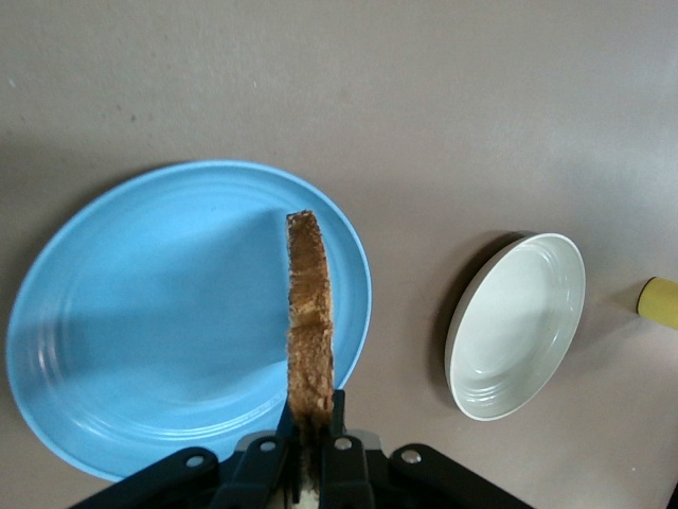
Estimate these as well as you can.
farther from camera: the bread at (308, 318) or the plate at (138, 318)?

The farther one is the plate.

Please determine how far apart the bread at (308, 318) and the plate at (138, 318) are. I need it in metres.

The distance is about 0.132m.

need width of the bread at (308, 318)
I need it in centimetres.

Just about 1.5cm.

